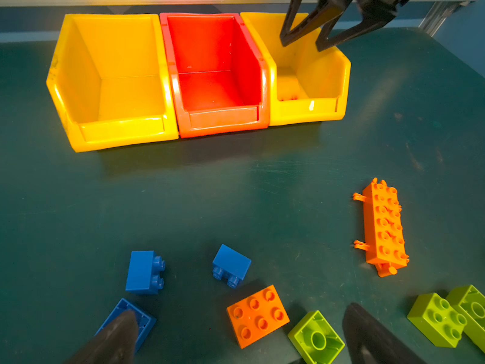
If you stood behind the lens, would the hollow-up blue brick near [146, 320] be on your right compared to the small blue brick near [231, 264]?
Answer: no
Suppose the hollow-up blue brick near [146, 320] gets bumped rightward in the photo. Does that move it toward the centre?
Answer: yes
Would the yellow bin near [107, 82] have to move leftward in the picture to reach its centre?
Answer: no
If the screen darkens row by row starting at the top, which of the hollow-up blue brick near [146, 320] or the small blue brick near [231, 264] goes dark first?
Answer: the small blue brick
